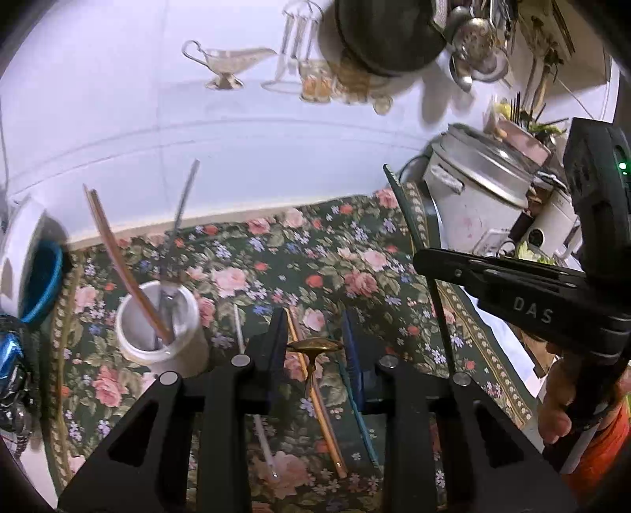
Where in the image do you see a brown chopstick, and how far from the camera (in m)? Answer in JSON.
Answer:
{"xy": [118, 261], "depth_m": 0.178}

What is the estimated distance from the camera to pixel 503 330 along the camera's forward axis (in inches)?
14.20

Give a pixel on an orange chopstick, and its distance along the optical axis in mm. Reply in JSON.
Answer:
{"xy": [322, 407], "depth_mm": 243}

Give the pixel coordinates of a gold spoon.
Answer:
(314, 346)

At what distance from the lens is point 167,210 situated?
0.361m

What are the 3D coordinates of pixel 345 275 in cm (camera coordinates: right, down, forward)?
(4.9, 3.5, 40.6)

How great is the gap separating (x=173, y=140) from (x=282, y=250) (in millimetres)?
261

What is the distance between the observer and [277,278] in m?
0.374

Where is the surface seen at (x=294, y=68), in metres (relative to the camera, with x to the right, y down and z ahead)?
(-0.032, -0.279, 0.286)

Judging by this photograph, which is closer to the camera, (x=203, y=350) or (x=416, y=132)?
(x=203, y=350)

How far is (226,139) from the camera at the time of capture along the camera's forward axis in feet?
1.077

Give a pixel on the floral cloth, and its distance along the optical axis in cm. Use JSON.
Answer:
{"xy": [355, 257], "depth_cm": 44.7}

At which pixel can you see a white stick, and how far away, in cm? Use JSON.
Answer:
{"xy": [264, 442], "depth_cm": 19.9}

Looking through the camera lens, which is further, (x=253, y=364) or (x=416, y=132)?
(x=416, y=132)

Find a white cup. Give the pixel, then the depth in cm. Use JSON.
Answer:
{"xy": [185, 354], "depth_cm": 18.9}

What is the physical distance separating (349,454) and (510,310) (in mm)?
241

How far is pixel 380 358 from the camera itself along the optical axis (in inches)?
3.25

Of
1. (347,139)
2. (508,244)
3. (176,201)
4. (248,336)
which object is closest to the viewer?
(248,336)

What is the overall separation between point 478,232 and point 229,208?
18.94 inches

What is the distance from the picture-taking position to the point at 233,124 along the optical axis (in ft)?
1.037

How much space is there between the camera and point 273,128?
34.8 cm

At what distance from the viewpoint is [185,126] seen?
28.2cm

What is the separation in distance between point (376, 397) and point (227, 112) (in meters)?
0.377
